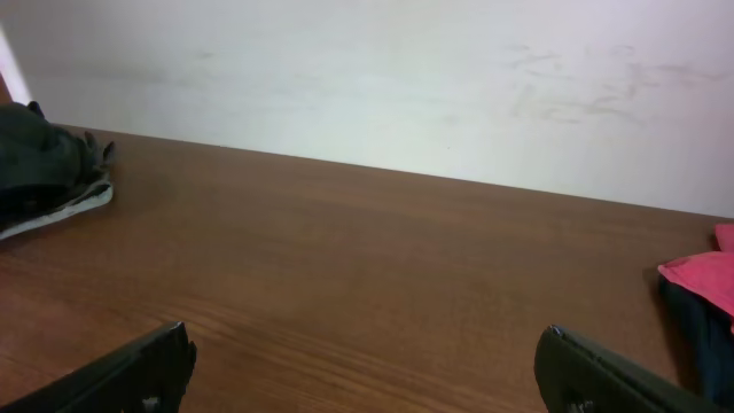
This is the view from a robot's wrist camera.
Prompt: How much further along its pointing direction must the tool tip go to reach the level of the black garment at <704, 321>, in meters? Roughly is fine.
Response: 0.18 meters.

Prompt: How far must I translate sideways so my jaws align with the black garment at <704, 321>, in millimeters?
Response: Right: 291 millimeters.

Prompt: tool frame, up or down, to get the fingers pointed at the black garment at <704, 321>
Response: Down.

